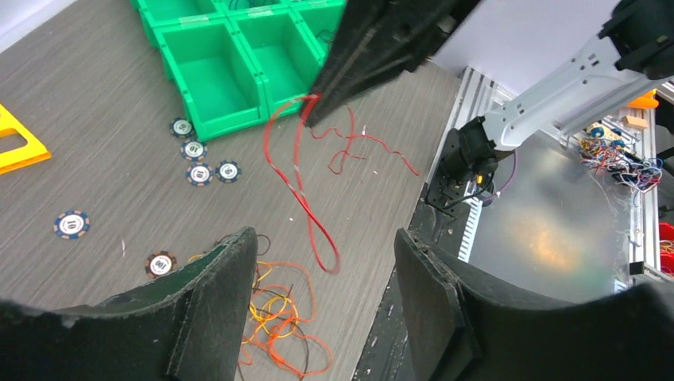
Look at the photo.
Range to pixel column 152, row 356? 6.0 centimetres
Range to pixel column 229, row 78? 62.4 centimetres
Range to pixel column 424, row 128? 72.5 centimetres
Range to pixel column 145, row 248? 48.2 centimetres
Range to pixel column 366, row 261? 57.5 centimetres
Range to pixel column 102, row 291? 44.7 centimetres
